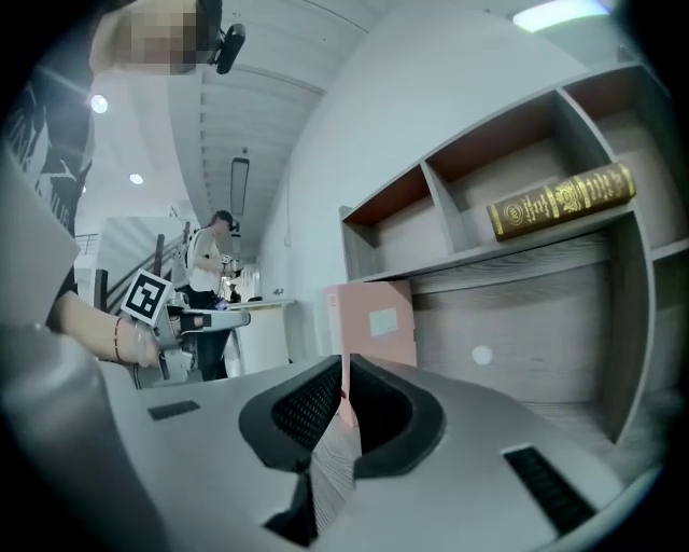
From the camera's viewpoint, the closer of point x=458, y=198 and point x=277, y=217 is point x=458, y=198.
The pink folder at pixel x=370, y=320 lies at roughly 13.5 inches from the camera.
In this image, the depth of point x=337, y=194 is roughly 31.8 inches.
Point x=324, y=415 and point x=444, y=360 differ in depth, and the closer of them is point x=324, y=415.
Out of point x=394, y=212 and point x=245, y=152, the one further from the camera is point x=245, y=152.
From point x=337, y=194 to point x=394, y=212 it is 17.0 inches.
